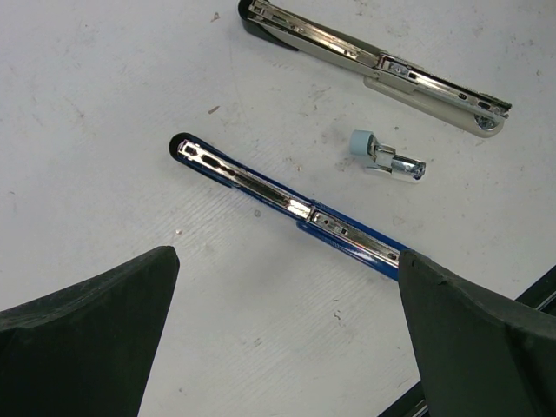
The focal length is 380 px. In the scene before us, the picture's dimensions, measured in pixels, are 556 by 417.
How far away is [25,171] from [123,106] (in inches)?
4.32

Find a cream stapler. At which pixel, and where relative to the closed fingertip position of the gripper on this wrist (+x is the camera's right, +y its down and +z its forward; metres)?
(376, 65), offset (0.092, -0.157, 0.210)

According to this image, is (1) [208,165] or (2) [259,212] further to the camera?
(2) [259,212]

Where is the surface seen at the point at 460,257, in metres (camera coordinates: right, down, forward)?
(0.192, 0.051, 0.381)

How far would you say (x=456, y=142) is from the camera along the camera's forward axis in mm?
384

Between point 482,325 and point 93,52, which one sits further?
point 93,52

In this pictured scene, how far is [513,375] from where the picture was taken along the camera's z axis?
0.217ft

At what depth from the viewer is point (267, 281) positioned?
1.222 feet

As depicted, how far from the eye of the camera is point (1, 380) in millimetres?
65

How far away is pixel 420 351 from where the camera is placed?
0.12 m

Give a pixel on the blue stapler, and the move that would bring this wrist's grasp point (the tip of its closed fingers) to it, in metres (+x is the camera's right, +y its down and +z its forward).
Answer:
(289,209), offset (0.008, -0.017, 0.203)

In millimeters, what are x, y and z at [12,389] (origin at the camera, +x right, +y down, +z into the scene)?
(-46, 32, 68)

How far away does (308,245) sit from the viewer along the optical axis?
1.230 ft

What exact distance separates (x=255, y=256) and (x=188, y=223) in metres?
0.07

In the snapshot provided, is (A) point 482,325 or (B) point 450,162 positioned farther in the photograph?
(B) point 450,162

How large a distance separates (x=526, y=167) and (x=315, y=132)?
0.756ft

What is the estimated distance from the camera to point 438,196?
0.38m

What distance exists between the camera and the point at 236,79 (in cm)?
37.6

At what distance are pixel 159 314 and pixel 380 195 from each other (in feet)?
0.95
